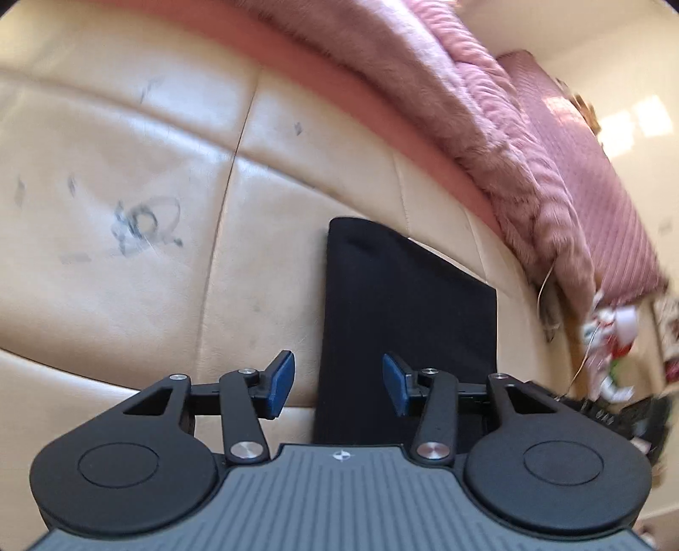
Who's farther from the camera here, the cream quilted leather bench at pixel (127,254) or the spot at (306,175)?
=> the spot at (306,175)
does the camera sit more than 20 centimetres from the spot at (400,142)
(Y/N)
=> Y
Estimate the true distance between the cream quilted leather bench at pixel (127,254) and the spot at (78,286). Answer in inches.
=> 1.4 inches
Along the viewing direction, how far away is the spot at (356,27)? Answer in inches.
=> 12.3 inches
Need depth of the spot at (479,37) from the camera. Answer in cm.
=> 161.8 centimetres
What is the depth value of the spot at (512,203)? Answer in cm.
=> 59.9 centimetres
